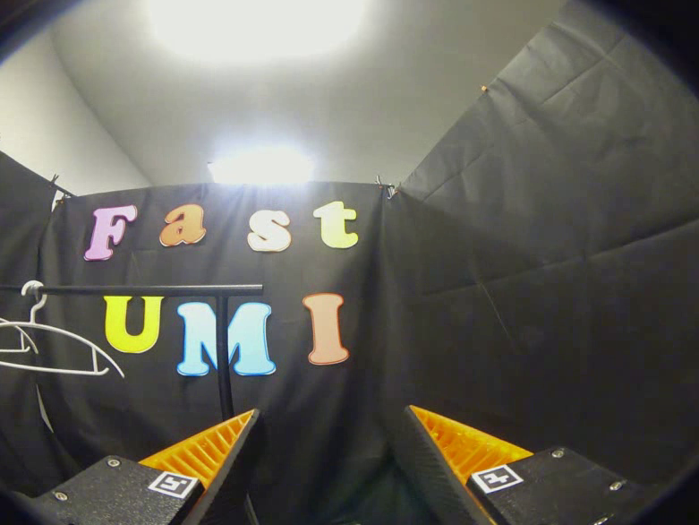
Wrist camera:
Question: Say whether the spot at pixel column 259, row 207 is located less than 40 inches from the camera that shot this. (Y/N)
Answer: N.

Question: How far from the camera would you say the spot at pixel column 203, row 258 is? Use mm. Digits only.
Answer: 1101

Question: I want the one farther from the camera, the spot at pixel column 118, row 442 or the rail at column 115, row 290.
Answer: spot at pixel column 118, row 442

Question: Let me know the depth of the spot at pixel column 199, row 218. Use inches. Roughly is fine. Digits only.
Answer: 47

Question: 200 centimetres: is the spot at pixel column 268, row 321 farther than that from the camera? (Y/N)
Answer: N.

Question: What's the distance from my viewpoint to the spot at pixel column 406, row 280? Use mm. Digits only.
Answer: 1070

